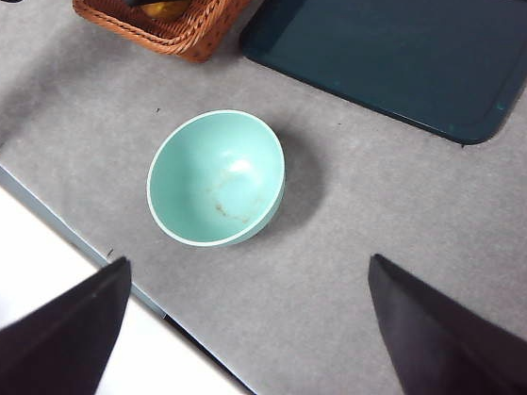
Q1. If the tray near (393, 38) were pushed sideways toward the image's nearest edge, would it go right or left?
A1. right

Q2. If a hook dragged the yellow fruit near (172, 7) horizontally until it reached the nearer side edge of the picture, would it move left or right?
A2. left

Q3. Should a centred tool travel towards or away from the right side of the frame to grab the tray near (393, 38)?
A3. towards

